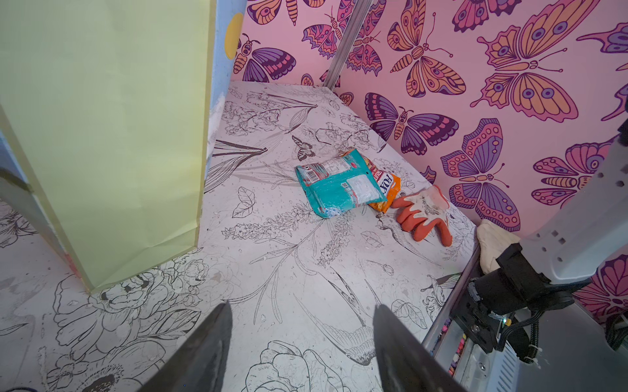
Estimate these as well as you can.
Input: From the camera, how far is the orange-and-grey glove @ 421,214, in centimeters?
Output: I'd estimate 50.8 centimeters.
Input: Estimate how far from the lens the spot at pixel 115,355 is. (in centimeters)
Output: The spot at pixel 115,355 sits about 20.8 centimeters away.
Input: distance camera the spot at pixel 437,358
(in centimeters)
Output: I'd say 32.6 centimeters.
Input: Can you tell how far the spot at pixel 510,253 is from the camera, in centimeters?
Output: I'd estimate 37.2 centimeters.
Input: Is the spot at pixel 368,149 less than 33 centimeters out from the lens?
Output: No.
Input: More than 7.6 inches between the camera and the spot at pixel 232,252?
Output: Yes.
